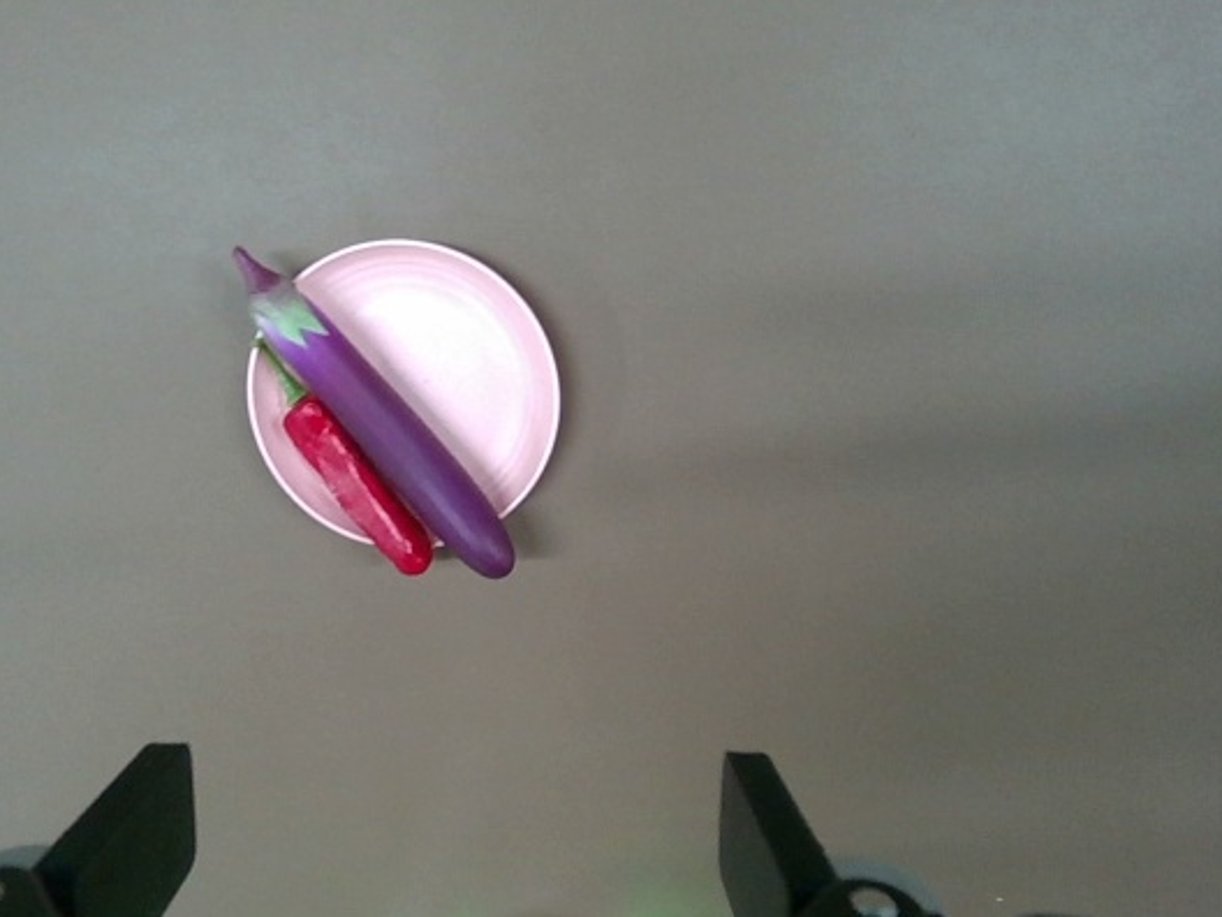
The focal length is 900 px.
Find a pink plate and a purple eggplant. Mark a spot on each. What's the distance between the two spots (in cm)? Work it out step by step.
Pink plate: pixel (443, 327), depth ≈ 57.4 cm
Purple eggplant: pixel (427, 478), depth ≈ 54.2 cm
Gap across the image ≈ 9.6 cm
Depth gap = 57.4 - 54.2 = 3.2 cm
Total distance = √(gap across the image² + depth gap²) = √(9.6² + 3.2²) = 10.1 cm
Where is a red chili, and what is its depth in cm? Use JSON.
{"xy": [313, 431], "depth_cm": 56.0}
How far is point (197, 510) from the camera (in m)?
0.62
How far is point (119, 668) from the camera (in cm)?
65.6
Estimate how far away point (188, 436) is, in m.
0.61
